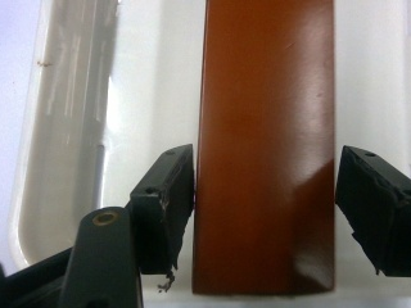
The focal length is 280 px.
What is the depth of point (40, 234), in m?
0.106
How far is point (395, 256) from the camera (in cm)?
7.2
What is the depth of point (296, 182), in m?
0.087
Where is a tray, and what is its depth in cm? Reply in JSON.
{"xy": [63, 127], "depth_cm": 11.9}
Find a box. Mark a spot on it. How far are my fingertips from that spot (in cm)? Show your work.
Where the fingertips would meet: at (260, 175), depth ~ 11.2 cm
Box: at (262, 77), depth ~ 8.6 cm
Forward = object depth - fingertip depth = 8.6 - 11.2 = -2.6 cm
Right of the fingertips ~ -0.1 cm
Down from the fingertips ~ -3.2 cm
Distance = sqrt(forward**2 + right**2 + down**2) = sqrt((-2.6)**2 + (-0.1)**2 + (-3.2)**2) = 4.1 cm
